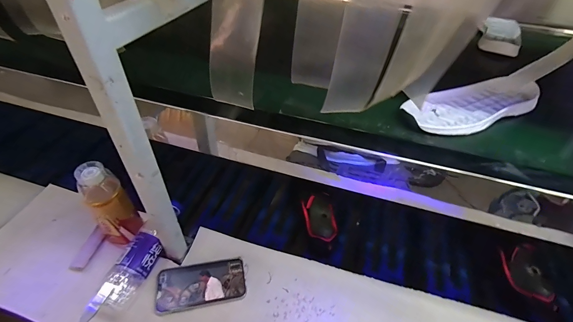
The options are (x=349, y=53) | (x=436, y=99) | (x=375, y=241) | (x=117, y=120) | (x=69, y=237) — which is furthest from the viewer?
(x=375, y=241)

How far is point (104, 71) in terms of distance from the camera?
1.007ft

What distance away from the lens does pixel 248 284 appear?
0.560 metres

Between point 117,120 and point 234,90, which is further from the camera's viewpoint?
point 117,120

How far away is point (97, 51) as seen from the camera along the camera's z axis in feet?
0.968

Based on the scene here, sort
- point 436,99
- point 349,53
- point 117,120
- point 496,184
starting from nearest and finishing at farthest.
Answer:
1. point 349,53
2. point 117,120
3. point 436,99
4. point 496,184

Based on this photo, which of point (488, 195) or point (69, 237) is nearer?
point (69, 237)

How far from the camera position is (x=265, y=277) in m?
0.578

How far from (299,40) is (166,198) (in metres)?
0.332

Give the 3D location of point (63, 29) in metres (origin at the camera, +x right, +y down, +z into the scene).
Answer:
(-0.214, -0.126, 0.278)

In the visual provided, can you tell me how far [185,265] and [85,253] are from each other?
0.207 m

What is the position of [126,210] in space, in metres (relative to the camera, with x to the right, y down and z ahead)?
(-0.323, 0.100, 0.587)

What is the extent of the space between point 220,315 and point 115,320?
181 millimetres

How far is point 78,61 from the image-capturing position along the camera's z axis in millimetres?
300

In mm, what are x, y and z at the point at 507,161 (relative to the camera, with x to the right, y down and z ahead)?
(299, 1, 393)

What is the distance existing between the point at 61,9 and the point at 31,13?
0.216 m

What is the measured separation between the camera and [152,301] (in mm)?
524

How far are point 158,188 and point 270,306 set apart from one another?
29.3 cm

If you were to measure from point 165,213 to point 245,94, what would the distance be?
12.05 inches

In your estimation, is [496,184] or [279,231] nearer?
[279,231]

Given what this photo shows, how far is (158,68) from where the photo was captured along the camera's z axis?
0.598 m

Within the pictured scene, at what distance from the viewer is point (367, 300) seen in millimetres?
547

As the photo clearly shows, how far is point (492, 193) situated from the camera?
3.934ft
